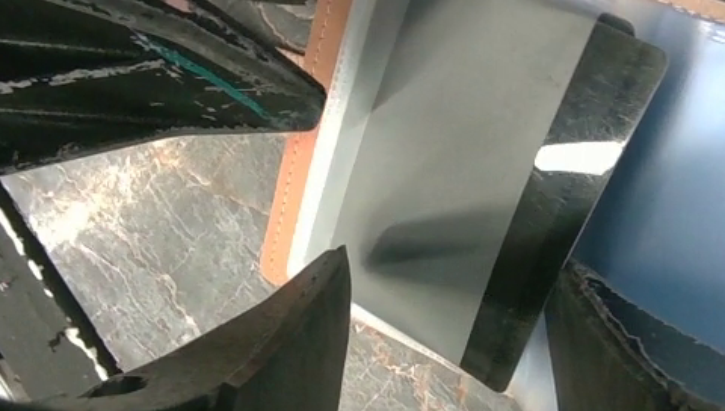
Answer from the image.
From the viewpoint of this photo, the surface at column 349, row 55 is 15.0 cm away.
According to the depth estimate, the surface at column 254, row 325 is 10.1 cm from the camera.
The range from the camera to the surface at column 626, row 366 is 7.8 cm.
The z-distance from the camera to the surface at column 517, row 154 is 12.9 cm.
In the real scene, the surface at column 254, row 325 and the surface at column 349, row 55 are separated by 7.3 cm, point to point.
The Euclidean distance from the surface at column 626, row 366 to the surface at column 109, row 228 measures 17.2 cm.
